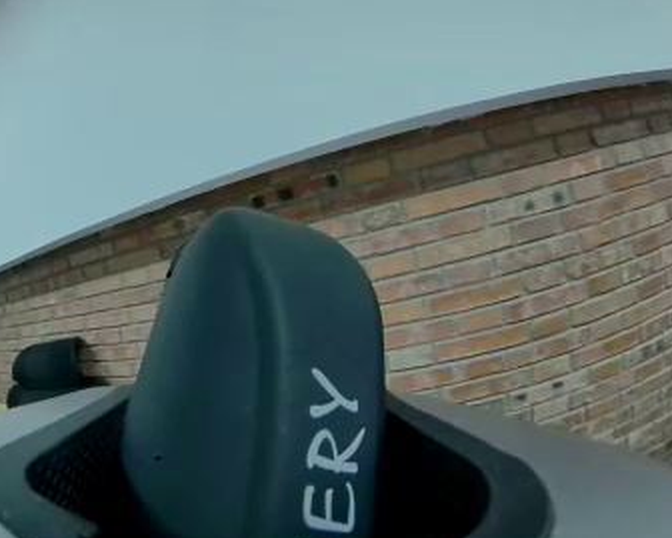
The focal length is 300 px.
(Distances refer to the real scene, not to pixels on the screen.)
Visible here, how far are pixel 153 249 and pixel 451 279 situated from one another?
2.668 ft

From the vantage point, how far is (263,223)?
0.093 metres

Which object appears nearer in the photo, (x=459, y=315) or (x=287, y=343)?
(x=287, y=343)

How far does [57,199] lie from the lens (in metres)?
0.634

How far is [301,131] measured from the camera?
0.586m

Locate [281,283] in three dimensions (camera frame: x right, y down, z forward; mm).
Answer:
(-14, 4, 80)

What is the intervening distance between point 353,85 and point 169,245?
642 millimetres

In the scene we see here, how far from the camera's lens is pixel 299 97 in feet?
1.895

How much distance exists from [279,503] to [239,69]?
0.746 meters

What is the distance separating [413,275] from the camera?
745 millimetres

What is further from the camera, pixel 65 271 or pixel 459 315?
pixel 65 271

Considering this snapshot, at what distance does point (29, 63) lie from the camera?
58.0cm

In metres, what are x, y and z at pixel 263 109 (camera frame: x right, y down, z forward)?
(-0.142, -0.344, 0.584)

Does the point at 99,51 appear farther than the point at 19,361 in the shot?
No

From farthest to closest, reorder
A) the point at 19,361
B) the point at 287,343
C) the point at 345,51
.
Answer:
the point at 19,361
the point at 345,51
the point at 287,343

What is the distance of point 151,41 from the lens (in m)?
0.568

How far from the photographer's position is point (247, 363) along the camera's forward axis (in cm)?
6.7

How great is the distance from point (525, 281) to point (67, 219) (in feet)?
4.068

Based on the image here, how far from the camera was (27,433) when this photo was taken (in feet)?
0.139

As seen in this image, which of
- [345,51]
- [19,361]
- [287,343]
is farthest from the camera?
[19,361]

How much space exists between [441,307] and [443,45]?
0.575 m

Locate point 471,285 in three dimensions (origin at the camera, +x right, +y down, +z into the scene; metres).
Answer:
(0.323, 0.040, 0.739)

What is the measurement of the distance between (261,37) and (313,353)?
0.746m
